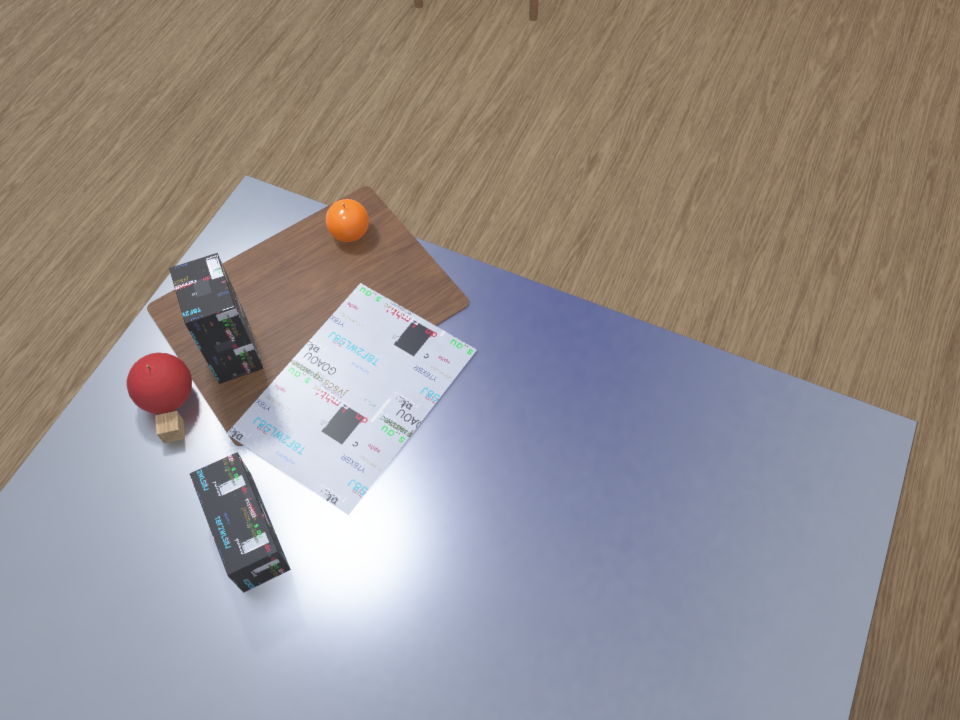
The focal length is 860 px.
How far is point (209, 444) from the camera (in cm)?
116.5
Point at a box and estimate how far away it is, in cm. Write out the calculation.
Pixel: (215, 318)
Edge pixels: (187, 328), (242, 309)
Size in pixels = √((242 − 187)² + (328 − 309)²) = 58 px
Physical size ≈ 7.1 cm
Distance from the camera = focal length × physical size / size in pixels = 860 × 7.1 / 58 = 105.3 cm
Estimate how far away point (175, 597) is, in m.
1.063
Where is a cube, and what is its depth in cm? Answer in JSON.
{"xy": [170, 427], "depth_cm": 114.6}
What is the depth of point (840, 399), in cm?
119.0
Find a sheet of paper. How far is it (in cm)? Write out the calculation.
Pixel: (352, 397)
Edge pixels: (287, 474), (412, 313)
Size in pixels = √((412 − 287)² + (474 − 313)²) = 204 px
Physical size ≈ 29.4 cm
Distance from the camera = focal length × physical size / size in pixels = 860 × 29.4 / 204 = 123.9 cm
